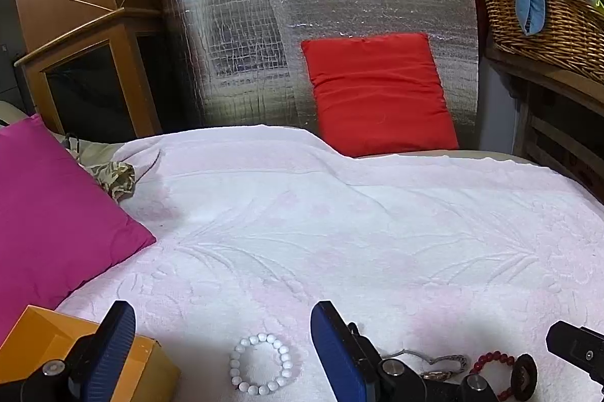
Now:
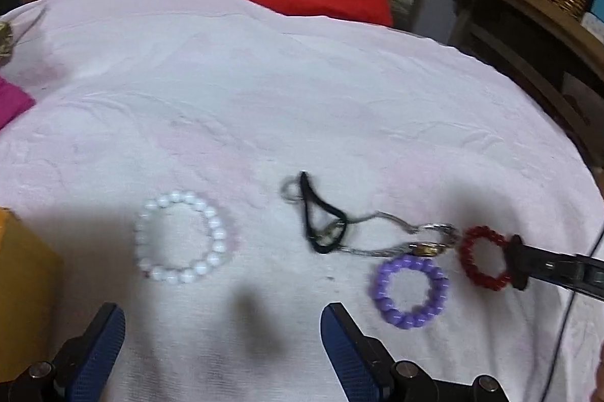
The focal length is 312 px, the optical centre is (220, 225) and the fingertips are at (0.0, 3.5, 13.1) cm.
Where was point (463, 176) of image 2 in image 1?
[485, 309]
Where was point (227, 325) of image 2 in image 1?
out of view
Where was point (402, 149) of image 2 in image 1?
[433, 296]
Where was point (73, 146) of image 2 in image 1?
[189, 289]
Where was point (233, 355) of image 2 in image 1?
out of view
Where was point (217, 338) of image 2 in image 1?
out of view
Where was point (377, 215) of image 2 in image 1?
[405, 352]
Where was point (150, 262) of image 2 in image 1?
[239, 380]
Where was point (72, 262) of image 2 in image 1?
[186, 373]
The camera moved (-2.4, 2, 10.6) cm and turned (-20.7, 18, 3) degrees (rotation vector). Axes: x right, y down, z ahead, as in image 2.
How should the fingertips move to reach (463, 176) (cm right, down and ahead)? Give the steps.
In image 1: (485, 309)
Lens distortion: too large to triangulate
Estimated depth ≈ 22.0 cm
Right of the camera ≈ 22.5 cm
Down from the camera ≈ -4.5 cm
From the fingertips = (right, down, depth) - fingertips = (22.5, -4.5, 22.0) - (0.0, 3.5, 13.1) = (22.5, -8.0, 8.9) cm
Between the fingers? no
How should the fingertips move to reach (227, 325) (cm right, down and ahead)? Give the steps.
In image 1: out of view, so can't triangulate
Estimated depth ≈ 16.6 cm
Right of the camera ≈ 0.4 cm
Down from the camera ≈ 5.6 cm
From the fingertips = (right, down, depth) - fingertips = (0.4, 5.6, 16.6) - (0.0, 3.5, 13.1) = (0.4, 2.1, 3.5) cm
Between the fingers? no
